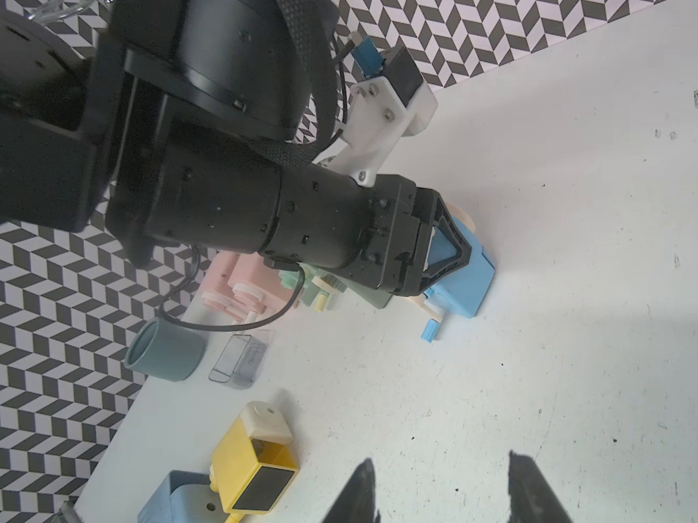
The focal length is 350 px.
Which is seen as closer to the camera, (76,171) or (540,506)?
(540,506)

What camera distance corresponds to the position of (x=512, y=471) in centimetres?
8.5

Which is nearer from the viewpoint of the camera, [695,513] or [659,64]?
[695,513]

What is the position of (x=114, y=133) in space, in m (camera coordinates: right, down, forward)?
(-0.085, -0.045, 0.150)

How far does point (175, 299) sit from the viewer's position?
0.72m

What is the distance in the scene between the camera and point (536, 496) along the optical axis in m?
0.07

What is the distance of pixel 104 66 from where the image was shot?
0.463 ft

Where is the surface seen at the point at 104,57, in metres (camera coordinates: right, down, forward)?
(-0.083, -0.066, 0.140)

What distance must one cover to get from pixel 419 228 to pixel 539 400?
0.14m

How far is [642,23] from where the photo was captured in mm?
337

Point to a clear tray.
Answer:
[239,359]

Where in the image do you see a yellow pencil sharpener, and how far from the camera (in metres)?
[254,466], 0.312 metres

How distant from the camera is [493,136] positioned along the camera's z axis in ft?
1.28

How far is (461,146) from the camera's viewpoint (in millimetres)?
416

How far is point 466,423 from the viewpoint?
0.823 ft

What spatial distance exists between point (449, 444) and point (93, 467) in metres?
0.68

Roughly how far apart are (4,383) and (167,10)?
696 millimetres

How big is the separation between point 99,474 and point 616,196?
709 millimetres

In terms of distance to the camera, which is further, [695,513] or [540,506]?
[695,513]
